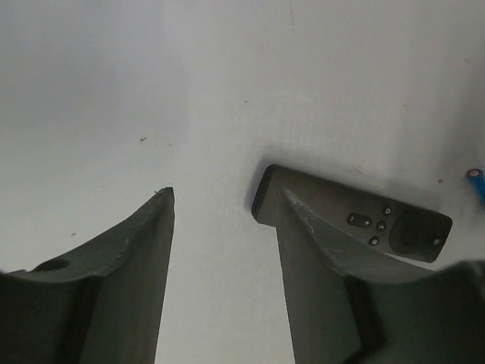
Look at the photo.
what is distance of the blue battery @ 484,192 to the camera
10.5 inches
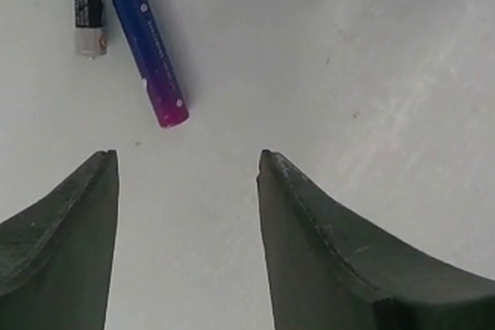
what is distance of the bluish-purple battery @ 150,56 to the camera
7.2 inches
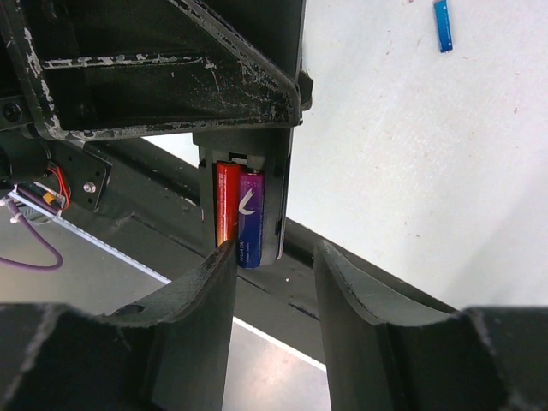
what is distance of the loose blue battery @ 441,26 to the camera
11.8 inches
